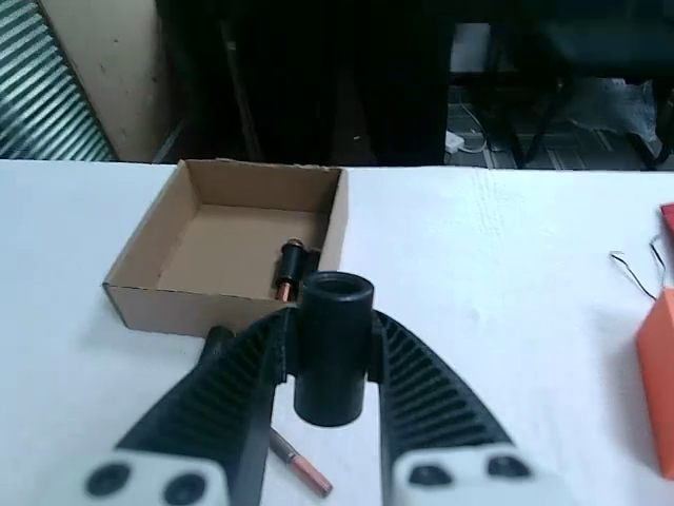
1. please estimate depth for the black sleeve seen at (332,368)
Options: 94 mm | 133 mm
133 mm
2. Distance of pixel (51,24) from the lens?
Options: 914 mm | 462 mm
914 mm
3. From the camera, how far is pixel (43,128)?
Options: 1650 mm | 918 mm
918 mm
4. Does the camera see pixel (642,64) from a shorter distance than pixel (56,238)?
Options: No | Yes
No
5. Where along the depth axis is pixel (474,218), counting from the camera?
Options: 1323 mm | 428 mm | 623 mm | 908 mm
428 mm
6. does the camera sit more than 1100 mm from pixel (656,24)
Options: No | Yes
Yes
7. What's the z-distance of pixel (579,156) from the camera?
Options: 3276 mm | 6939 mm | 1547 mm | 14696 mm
1547 mm
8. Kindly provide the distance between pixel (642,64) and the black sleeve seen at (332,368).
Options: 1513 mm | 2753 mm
1513 mm
